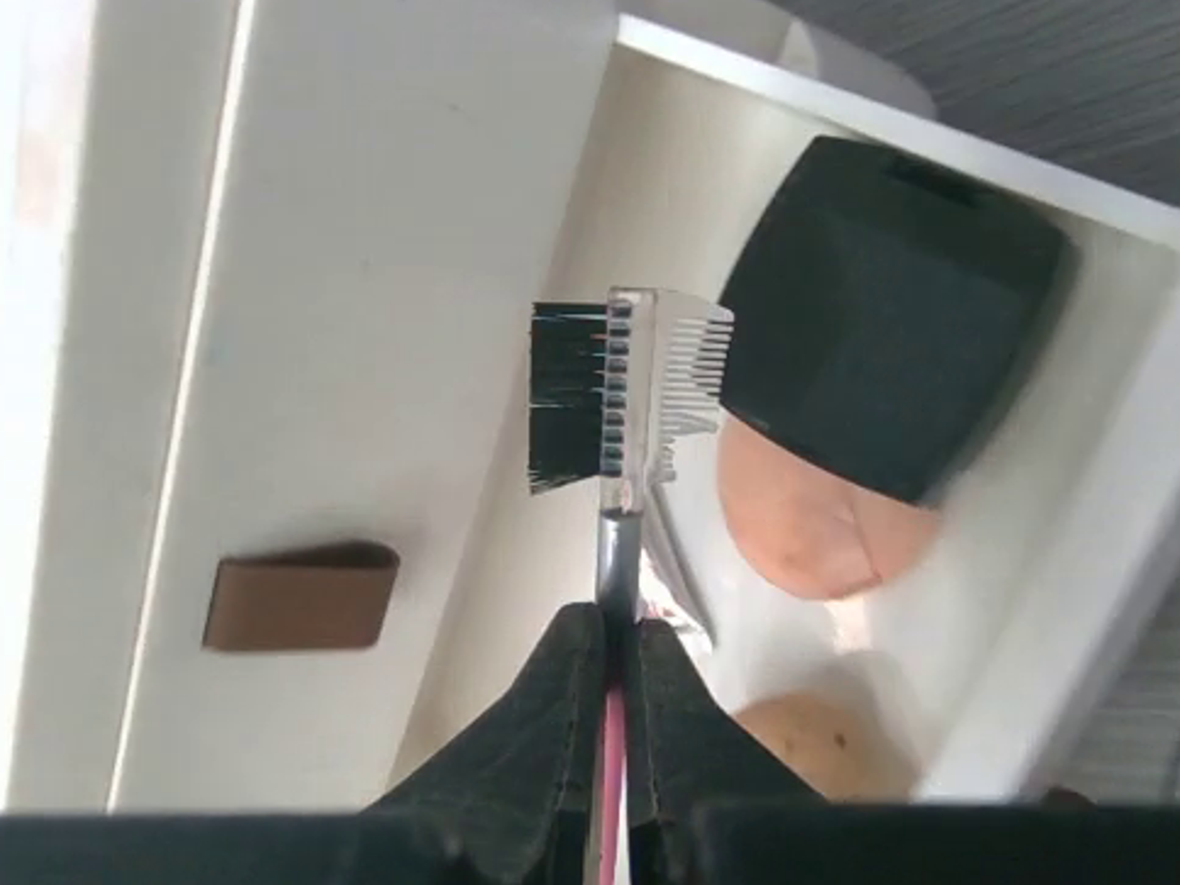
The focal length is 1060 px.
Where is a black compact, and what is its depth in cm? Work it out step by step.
Pixel: (903, 269)
Opposite edges: (747, 247), (1022, 384)
Size in pixels = √((1022 - 747)² + (384 - 247)²) = 307 px
True size ≈ 6.6 cm
Distance = focal length × true size / size in pixels = 1060 × 6.6 / 307 = 22.8 cm
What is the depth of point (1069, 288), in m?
0.215
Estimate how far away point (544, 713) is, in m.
0.103
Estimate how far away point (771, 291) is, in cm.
23.2
